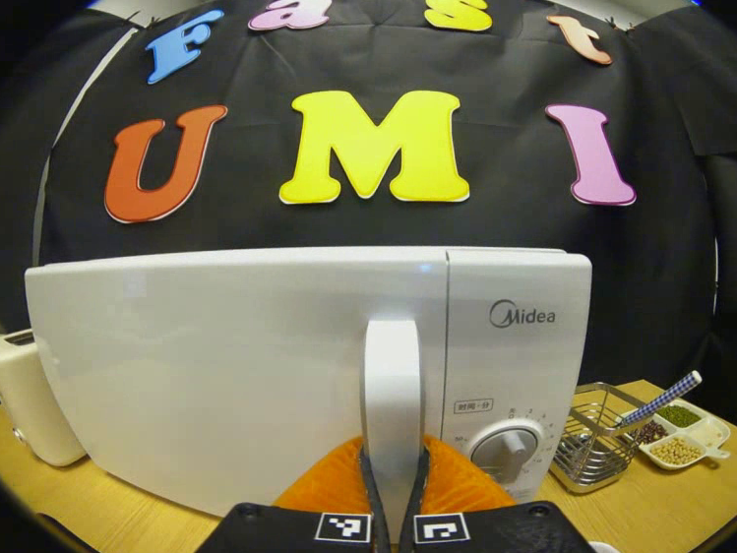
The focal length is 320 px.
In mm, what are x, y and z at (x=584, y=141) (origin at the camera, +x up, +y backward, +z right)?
(314, -458, 413)

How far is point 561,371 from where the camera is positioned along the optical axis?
0.397ft

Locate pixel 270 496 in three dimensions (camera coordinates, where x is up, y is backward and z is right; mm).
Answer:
(-143, -134, -63)

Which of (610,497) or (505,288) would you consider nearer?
(505,288)

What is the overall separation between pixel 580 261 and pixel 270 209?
1.631ft

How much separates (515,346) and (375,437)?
0.073 m

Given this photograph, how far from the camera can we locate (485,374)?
12.4cm

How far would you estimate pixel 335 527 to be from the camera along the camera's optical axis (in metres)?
0.058

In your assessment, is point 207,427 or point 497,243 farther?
point 497,243

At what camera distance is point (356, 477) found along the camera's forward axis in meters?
0.094

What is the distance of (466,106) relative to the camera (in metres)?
0.503

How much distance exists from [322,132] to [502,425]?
571 mm

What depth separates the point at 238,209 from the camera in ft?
1.695

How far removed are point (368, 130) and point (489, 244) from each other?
0.316 m

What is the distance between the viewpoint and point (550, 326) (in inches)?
4.74

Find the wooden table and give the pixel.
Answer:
(682, 506)

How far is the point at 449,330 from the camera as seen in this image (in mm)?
124

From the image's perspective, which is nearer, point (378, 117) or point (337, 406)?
point (337, 406)
